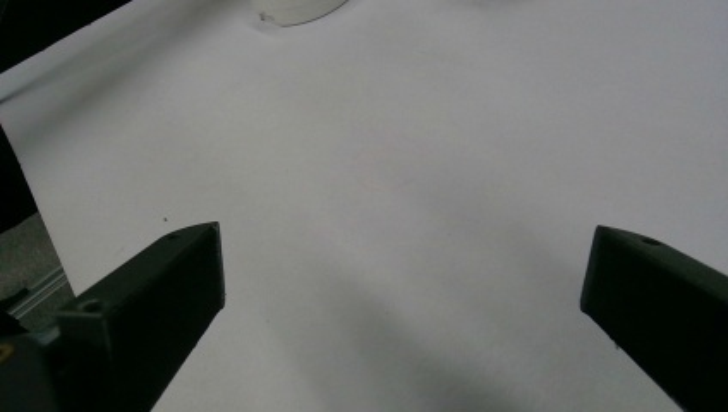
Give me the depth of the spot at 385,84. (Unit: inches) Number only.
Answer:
9.6
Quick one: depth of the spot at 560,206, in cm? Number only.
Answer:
16.5
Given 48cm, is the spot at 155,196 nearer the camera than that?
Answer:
Yes
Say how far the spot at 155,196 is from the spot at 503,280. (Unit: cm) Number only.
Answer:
21.5
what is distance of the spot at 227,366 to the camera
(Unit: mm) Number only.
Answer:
164
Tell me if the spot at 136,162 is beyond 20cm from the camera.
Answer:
Yes
